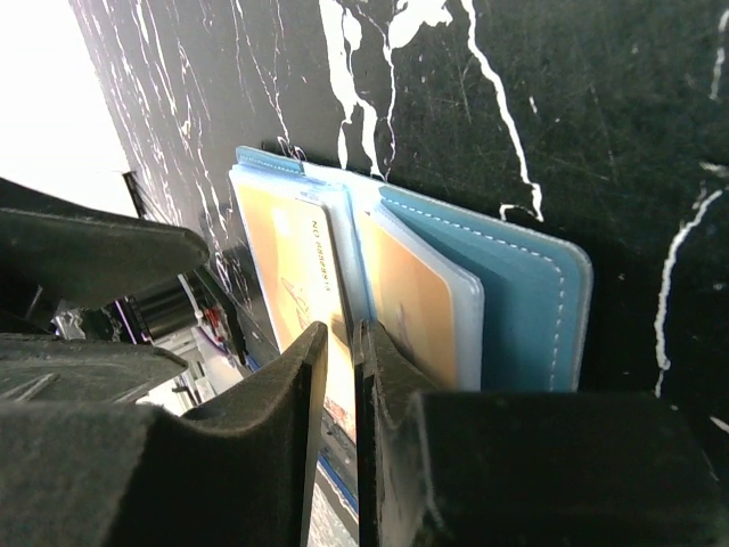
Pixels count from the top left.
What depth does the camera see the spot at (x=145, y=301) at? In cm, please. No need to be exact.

41 cm

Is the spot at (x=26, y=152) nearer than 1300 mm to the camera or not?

yes

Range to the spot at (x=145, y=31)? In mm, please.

266 mm

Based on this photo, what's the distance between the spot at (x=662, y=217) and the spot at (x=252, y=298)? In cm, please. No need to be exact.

26 cm

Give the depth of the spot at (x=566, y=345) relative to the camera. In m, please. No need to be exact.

0.08 m

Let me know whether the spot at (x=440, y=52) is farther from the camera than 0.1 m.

no

